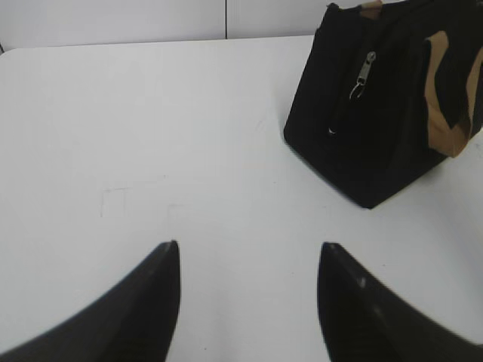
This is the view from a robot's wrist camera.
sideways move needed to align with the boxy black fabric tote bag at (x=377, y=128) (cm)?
Probably 12.6 centimetres right.
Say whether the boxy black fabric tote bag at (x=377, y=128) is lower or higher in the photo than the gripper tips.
In the photo, the boxy black fabric tote bag at (x=377, y=128) appears higher than the gripper tips.
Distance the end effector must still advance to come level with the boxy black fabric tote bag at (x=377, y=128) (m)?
The boxy black fabric tote bag at (x=377, y=128): 0.251 metres.
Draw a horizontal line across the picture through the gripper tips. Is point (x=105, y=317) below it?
Yes.
